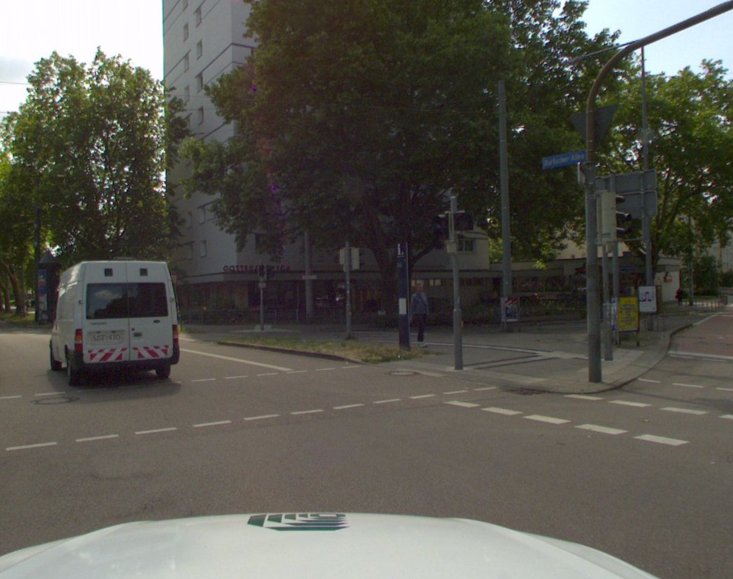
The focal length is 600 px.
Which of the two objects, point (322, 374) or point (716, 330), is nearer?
point (322, 374)

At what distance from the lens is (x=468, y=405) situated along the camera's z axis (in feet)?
28.6

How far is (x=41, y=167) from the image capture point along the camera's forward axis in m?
50.4

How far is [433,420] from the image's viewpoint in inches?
302

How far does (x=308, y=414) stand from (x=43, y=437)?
11.0 feet

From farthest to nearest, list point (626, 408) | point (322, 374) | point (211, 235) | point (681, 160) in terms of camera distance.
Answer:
point (211, 235)
point (681, 160)
point (322, 374)
point (626, 408)

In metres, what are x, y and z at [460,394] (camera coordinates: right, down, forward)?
(1.37, 1.62, 9.72)

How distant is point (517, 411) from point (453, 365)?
4.94 metres

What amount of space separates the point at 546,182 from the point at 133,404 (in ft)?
66.7

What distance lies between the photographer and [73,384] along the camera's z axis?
1102 cm

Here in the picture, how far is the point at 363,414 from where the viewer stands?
26.8 feet

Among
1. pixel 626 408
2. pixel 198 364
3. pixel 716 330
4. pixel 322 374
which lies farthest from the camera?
pixel 716 330

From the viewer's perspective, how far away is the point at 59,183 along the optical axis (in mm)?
41471

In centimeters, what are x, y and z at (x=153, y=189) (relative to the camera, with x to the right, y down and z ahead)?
(-2127, -972, 5656)

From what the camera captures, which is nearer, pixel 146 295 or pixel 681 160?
pixel 146 295

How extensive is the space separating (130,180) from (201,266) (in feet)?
29.8

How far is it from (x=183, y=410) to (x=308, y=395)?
2050 millimetres

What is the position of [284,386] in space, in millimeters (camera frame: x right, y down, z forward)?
(-1545, 1701, 10598)

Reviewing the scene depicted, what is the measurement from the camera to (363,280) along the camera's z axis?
165 feet

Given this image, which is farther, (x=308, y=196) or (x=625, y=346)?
(x=308, y=196)

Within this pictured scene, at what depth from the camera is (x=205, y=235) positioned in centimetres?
4810

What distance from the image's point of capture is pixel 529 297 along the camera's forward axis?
52262 millimetres

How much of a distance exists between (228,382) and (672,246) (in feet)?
128
